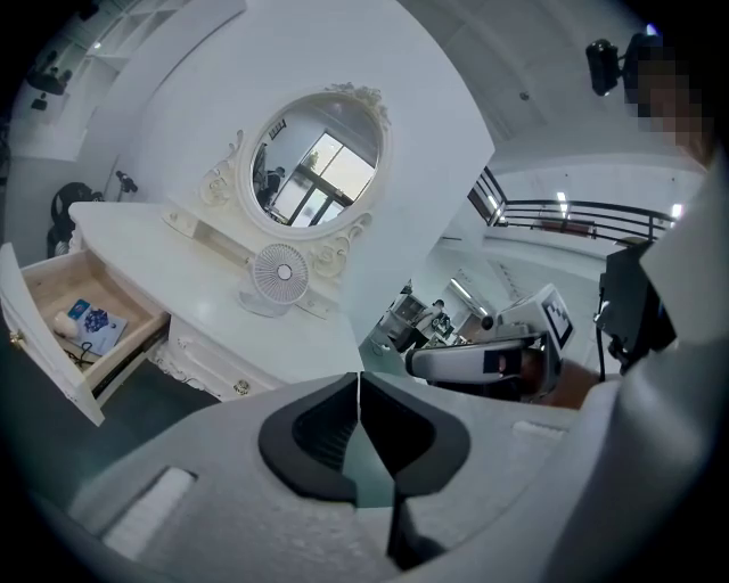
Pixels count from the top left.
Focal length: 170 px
Is it the point at (491, 224) or the point at (418, 190) that's closer to the camera?
A. the point at (418, 190) B. the point at (491, 224)
A.
quick check: the point at (491, 233) or the point at (367, 320) closer to cam?
A. the point at (491, 233) B. the point at (367, 320)
B.
What's the depth to the point at (291, 279)?
A. 8 inches B. 4 inches C. 32 inches D. 16 inches
D.
Report the depth value at the point at (472, 295).
A. 89 inches B. 168 inches
B.
What's the length of the vector from the point at (291, 279) to the point at (472, 295)?
A. 388 inches B. 99 inches C. 196 inches
C.
depth from camera for the point at (352, 206)
A. 24 inches B. 11 inches
A.
